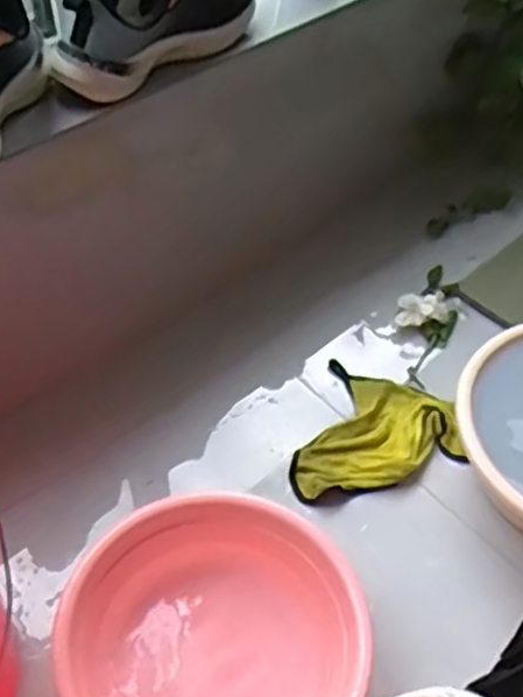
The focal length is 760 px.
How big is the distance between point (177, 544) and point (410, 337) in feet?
1.635

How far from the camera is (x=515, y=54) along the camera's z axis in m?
1.278

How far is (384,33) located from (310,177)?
0.263 meters

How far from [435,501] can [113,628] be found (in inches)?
16.83

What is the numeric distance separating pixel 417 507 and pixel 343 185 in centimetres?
61.1

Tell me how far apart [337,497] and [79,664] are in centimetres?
38.4

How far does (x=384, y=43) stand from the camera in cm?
131.9

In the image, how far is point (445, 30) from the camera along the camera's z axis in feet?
4.207

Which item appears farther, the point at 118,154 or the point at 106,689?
the point at 118,154

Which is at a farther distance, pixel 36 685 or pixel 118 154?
pixel 118 154

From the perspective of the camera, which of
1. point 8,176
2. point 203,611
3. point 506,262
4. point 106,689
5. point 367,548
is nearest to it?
point 106,689

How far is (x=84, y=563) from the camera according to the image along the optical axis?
77.1cm

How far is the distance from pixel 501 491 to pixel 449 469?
0.360 feet

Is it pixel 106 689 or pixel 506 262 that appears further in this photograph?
pixel 506 262

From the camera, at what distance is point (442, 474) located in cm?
97.7

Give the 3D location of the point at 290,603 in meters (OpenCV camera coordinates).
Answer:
(0.032, 0.277, 0.813)

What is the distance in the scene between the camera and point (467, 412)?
92.3 centimetres

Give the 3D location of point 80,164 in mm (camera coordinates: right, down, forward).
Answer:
(-278, -281, 1179)

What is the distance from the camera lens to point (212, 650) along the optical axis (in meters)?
0.808

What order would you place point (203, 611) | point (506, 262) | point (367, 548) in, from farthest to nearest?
point (506, 262) > point (367, 548) > point (203, 611)

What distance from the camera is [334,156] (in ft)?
4.379

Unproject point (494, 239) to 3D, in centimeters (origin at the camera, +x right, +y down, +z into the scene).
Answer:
(39.0, -18.1, 130.9)

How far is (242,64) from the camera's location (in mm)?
1318
